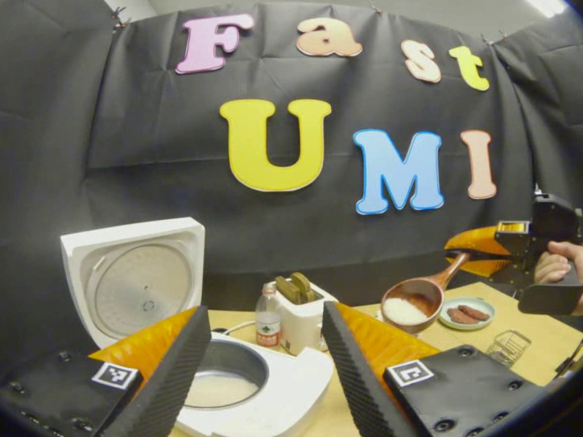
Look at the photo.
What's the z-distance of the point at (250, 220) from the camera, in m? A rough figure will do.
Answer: The camera is 0.83 m from the point at (250, 220).
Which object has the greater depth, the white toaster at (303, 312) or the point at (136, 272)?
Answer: It would be the white toaster at (303, 312).
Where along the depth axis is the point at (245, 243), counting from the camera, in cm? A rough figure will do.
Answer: The camera is 84 cm from the point at (245, 243).
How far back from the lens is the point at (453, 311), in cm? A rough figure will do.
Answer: About 72 cm from the camera.
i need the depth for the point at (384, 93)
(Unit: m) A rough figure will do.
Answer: Close to 0.82 m.
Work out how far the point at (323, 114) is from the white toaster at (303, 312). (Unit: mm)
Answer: Looks like 698 mm.
